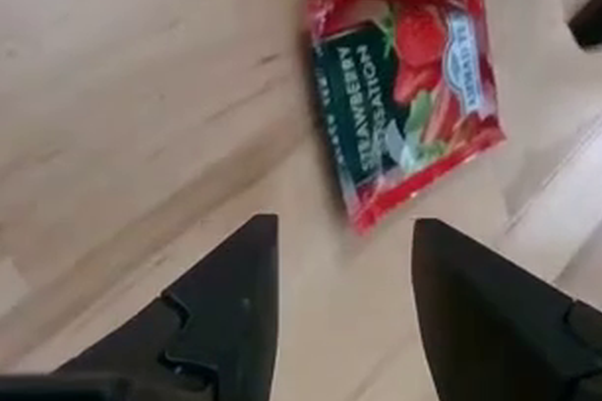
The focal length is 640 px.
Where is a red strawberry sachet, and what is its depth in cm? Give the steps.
Location: (402, 63)
Edges: (391, 2), (423, 188)
Span in pixels = sqrt((423 - 391)^2 + (188 - 2)^2) = 189 px
Real span: about 5.8 cm
Distance = focal length * real span / span in pixels = 640 * 5.8 / 189 = 19.6 cm
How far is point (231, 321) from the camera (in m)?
0.068
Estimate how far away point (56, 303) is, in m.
0.131
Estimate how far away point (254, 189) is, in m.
0.161
